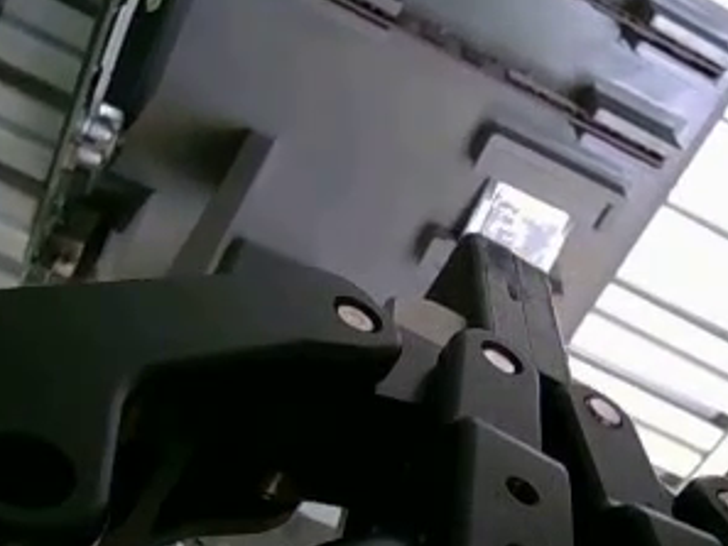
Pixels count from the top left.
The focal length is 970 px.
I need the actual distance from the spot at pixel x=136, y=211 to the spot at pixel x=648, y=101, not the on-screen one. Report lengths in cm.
It's about 19 centimeters.
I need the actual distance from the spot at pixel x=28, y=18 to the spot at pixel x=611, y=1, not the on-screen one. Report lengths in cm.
It's about 21 centimeters.
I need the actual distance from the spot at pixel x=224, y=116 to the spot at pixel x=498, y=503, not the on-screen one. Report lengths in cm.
It's about 30 centimeters.
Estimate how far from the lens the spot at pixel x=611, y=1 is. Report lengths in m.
The spot at pixel x=611, y=1 sits about 0.33 meters away.
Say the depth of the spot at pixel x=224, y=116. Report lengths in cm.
The spot at pixel x=224, y=116 sits about 37 centimeters away.
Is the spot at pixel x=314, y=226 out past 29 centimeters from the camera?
Yes.
